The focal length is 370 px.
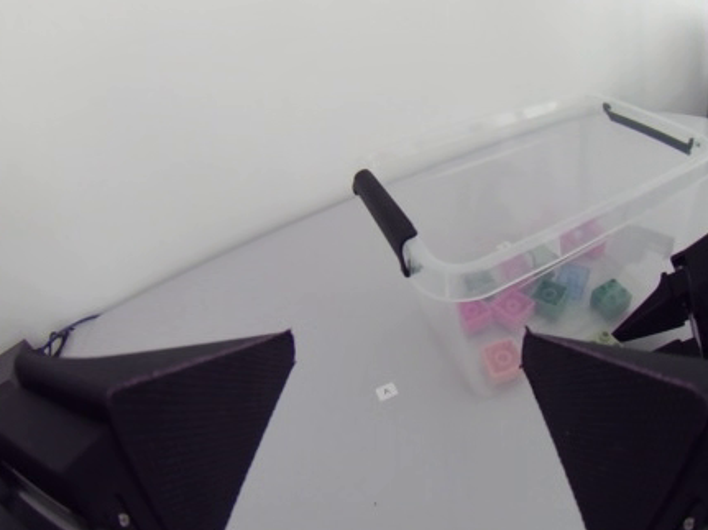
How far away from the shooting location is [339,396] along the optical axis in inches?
13.64

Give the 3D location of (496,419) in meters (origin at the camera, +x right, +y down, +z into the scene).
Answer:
(0.115, 0.132, 0.277)

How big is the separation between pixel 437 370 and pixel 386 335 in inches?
2.84

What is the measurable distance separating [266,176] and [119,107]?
27.3 centimetres

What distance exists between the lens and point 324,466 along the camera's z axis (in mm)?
292

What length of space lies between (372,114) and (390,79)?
0.065 metres

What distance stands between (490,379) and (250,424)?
0.266 metres

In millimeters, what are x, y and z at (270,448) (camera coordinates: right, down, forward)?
(-84, 174, 319)

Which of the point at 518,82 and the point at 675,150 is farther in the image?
the point at 518,82

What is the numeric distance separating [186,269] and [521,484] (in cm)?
60.1

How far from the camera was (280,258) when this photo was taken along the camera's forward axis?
559 mm

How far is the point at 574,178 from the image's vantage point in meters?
0.358

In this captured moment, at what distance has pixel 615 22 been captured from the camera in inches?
22.29

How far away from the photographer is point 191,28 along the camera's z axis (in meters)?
0.418

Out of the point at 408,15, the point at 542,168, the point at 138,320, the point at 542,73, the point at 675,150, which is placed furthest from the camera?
the point at 542,73

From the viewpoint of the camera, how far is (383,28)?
49.7cm

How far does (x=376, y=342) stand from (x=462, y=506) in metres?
0.192

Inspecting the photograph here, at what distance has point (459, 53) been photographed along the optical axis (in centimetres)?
54.8

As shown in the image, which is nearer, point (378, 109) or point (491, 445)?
point (491, 445)

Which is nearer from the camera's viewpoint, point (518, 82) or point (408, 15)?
point (408, 15)

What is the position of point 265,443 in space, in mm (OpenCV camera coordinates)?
(-90, 172, 325)

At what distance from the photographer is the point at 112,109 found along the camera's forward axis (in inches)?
17.37

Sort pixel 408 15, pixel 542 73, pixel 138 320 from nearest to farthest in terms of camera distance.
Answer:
1. pixel 408 15
2. pixel 138 320
3. pixel 542 73
